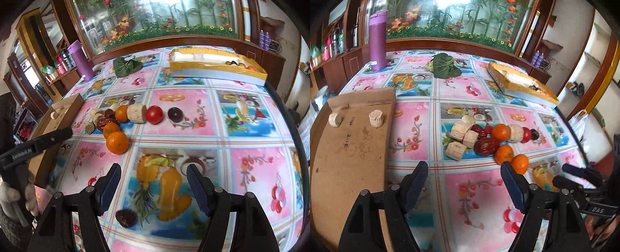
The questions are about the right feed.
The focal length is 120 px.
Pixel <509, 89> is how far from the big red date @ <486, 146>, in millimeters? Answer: 221 mm
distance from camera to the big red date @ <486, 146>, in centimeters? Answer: 17.6 cm
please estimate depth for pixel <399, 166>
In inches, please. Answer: 5.6 in
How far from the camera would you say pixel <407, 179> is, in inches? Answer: 3.0 in
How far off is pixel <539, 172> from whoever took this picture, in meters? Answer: 0.189 m
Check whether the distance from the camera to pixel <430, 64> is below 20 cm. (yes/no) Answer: No
